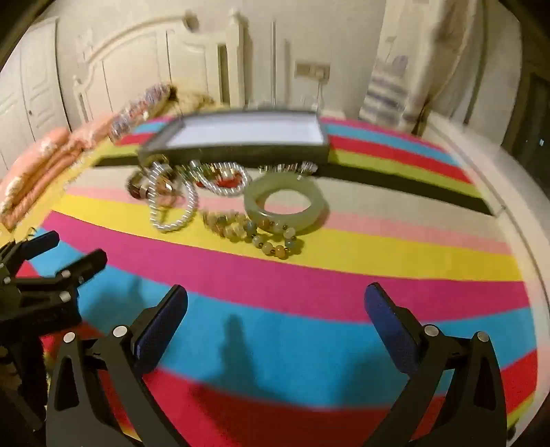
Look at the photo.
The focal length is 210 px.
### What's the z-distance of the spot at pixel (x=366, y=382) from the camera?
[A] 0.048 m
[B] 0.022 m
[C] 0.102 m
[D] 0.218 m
[C] 0.102 m

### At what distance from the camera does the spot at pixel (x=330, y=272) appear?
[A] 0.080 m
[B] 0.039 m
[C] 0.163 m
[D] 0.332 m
[C] 0.163 m

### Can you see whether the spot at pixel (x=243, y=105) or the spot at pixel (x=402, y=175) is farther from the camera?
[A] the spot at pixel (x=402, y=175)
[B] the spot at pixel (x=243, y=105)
[B] the spot at pixel (x=243, y=105)

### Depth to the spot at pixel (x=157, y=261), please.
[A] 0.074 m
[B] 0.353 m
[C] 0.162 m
[C] 0.162 m

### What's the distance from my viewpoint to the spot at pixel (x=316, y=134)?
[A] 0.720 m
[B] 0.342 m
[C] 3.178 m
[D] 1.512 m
[B] 0.342 m

